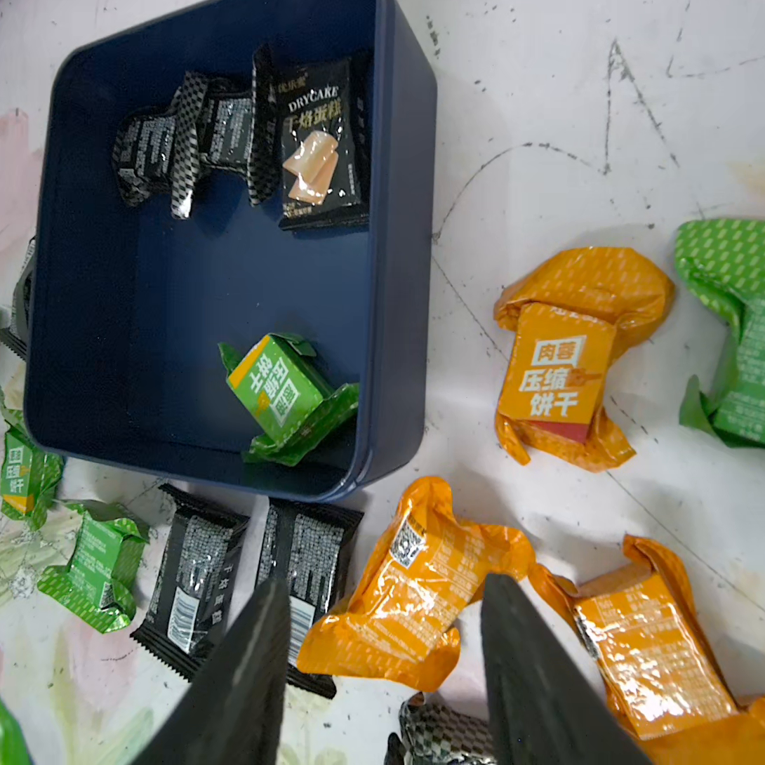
If the orange packet seen at (384, 634) were pushed straight toward the green packet seen at (89, 584), which way would it move from the camera's view, right or left?
=> Left
Printed on a clear overhead transparency and flipped over, which side of the black packet seen at (178, 632) would the orange packet seen at (384, 634) show up on, left or right?
=> Left
Sliding the camera sideways to centre the black packet seen at (178, 632), which way should it move, right or left?
=> Left
